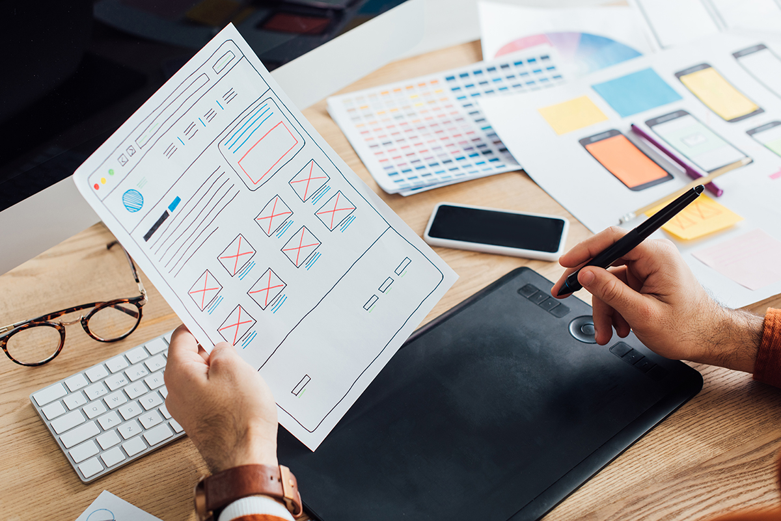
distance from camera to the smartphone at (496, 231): 830 millimetres
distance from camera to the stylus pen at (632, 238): 690 millimetres
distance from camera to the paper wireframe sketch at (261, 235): 642 millimetres
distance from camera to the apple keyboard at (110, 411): 673 millimetres
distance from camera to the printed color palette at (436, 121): 978 millimetres
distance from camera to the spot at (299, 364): 637 millimetres
